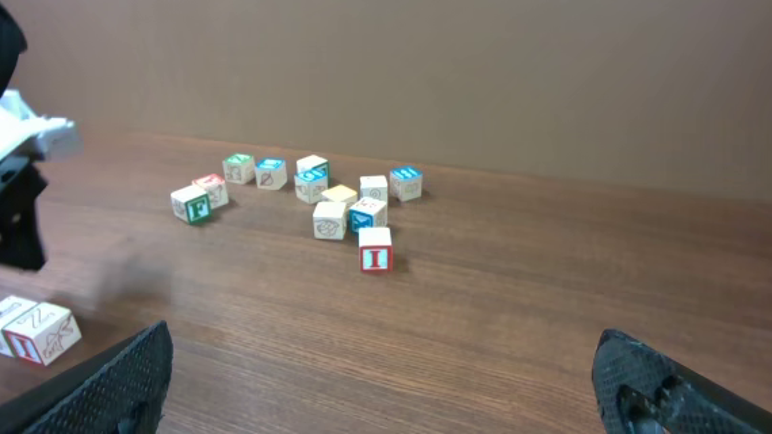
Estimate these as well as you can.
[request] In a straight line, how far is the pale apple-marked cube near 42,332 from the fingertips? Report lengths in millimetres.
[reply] 324 mm
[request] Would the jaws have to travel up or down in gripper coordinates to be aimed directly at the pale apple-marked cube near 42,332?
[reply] Down
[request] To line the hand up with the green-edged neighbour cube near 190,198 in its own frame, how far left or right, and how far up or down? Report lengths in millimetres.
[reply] Left: 217 mm, then down: 142 mm
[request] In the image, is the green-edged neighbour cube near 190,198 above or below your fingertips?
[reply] Above
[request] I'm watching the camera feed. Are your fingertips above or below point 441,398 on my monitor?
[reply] Above
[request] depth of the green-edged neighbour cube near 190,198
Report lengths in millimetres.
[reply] 488 mm
